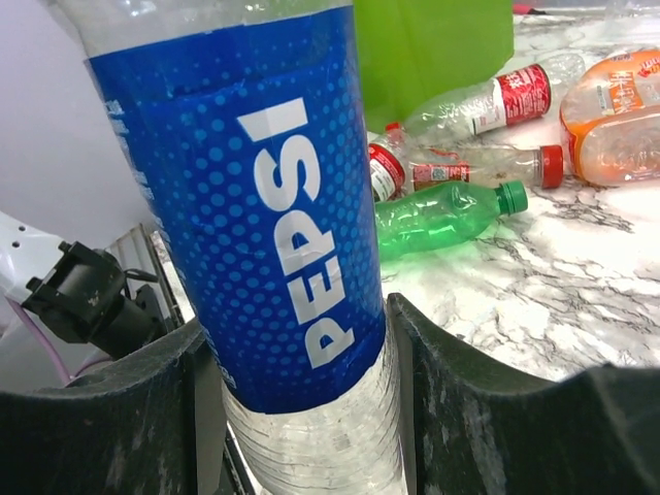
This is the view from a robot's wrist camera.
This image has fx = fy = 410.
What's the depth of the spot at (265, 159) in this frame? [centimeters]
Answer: 7.0 cm
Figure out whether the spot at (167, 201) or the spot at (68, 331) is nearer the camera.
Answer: The spot at (167, 201)
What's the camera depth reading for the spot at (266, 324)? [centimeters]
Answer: 8.7 cm
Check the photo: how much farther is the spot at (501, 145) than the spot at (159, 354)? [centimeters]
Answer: 38.1 cm
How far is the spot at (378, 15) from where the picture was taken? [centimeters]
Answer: 42.8 cm
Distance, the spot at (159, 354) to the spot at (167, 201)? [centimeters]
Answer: 3.8 cm
